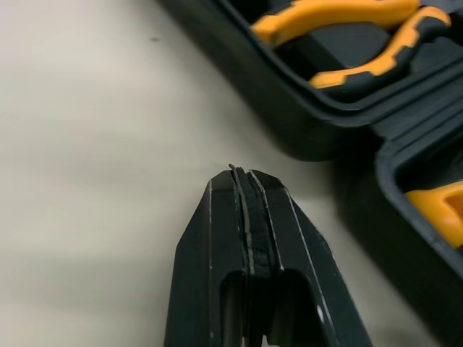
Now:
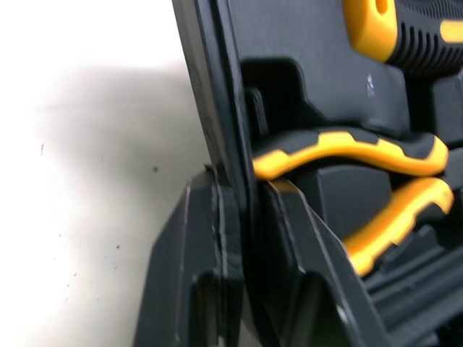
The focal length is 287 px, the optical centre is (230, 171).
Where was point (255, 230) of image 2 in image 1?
moved
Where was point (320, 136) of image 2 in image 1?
moved
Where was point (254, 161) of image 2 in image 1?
moved
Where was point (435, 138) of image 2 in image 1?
out of view
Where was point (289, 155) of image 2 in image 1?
moved
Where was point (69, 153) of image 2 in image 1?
out of view
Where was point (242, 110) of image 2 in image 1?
moved
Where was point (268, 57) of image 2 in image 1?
out of view
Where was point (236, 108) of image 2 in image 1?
moved
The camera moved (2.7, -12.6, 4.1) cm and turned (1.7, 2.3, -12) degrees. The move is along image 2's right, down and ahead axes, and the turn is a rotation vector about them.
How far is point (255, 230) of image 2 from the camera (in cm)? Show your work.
In image 1: it moved, so can't triangulate
Estimated depth ≈ 7.3 cm
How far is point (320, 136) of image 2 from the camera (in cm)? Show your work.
In image 1: it moved, so can't triangulate
Estimated depth ≈ 8.6 cm
